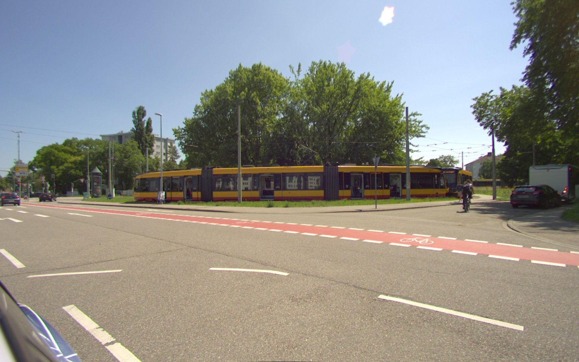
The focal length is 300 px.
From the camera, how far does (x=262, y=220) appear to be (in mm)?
13899

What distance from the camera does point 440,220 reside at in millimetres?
12754

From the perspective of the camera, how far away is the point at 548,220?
11587 millimetres

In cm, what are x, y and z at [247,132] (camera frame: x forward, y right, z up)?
(4073, -512, 626)

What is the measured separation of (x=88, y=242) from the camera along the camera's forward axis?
28.1ft

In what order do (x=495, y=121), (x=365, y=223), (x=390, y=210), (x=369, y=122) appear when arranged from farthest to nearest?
(x=369, y=122) → (x=495, y=121) → (x=390, y=210) → (x=365, y=223)

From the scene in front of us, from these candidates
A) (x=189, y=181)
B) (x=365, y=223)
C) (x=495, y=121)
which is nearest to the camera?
(x=365, y=223)

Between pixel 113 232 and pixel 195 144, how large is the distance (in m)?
35.9

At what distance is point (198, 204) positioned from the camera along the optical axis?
27.1 meters

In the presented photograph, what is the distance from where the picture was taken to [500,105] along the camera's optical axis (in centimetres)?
2735

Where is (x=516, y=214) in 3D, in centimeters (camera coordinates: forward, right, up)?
(1519, 1167, -169)

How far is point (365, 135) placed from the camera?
128ft

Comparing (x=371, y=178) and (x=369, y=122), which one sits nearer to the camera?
(x=371, y=178)

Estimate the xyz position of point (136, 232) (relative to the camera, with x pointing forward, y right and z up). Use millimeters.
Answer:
(10315, -5094, -1741)

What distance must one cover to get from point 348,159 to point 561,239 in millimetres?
32157

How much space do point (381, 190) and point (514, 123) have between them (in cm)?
1203

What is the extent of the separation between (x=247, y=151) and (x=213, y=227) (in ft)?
105

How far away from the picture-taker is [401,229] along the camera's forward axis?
10147mm

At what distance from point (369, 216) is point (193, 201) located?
62.9ft

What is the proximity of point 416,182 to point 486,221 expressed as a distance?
20574 millimetres

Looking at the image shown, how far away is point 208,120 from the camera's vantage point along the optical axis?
44.6m

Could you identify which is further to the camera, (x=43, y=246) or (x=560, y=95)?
(x=560, y=95)

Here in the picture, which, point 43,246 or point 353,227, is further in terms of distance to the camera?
point 353,227
